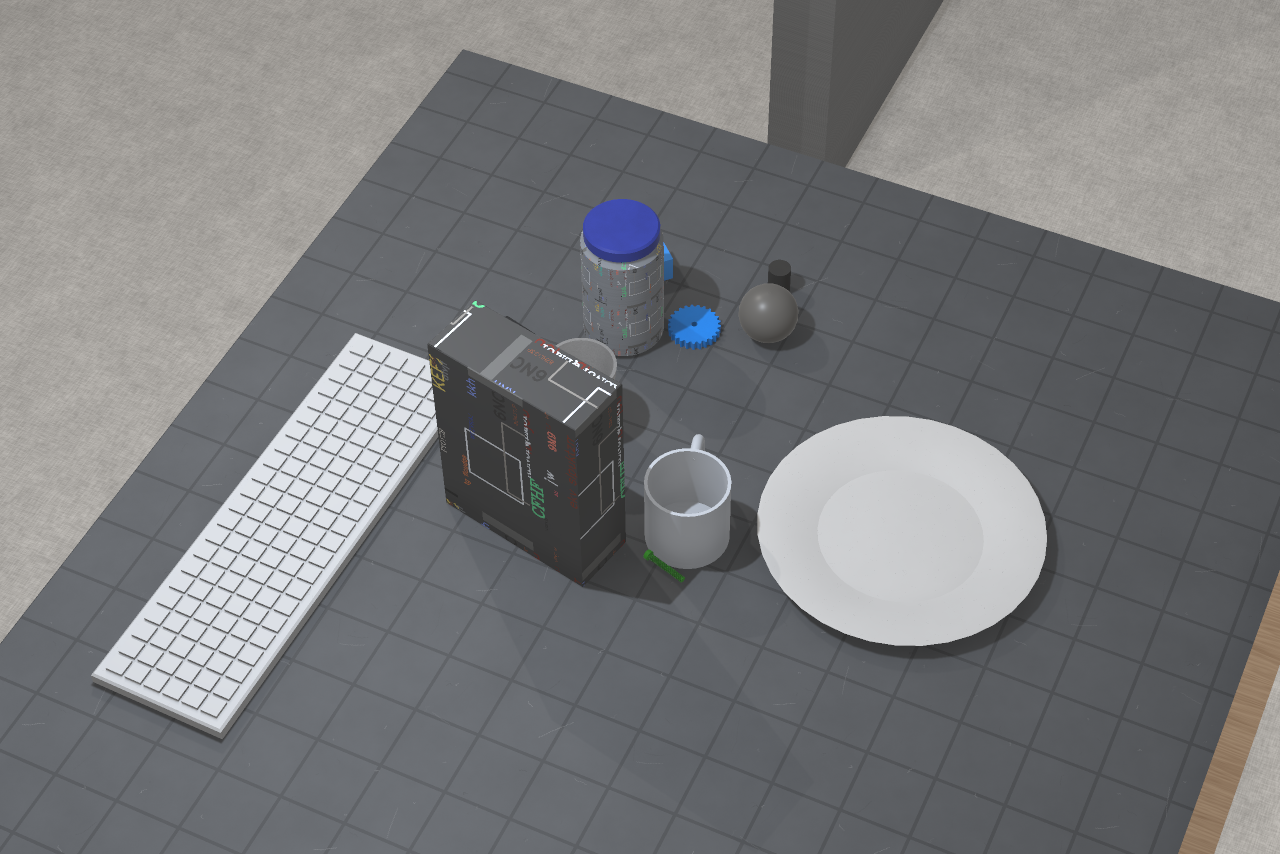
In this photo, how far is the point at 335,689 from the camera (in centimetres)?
193.8

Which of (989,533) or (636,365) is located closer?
(989,533)

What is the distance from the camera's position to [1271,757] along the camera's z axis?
270.3cm

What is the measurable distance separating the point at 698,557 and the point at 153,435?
4.099 ft

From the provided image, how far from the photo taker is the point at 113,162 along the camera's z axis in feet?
11.07

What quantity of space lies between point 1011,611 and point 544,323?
542 mm

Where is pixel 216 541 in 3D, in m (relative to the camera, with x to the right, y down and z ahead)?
(-0.373, 0.101, 2.019)

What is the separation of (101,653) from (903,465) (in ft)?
2.39

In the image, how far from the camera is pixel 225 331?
10.352 ft

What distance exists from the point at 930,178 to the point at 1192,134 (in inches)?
15.93

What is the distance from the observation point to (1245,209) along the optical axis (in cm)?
328.8

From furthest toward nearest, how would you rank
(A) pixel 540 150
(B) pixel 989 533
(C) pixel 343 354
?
(A) pixel 540 150 > (C) pixel 343 354 > (B) pixel 989 533

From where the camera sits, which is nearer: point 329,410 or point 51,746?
point 51,746

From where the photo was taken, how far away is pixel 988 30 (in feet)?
11.63

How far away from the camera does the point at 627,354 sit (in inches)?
85.33

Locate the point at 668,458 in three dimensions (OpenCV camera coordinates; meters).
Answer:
(0.025, 0.028, 2.006)

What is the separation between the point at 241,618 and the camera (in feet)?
6.46
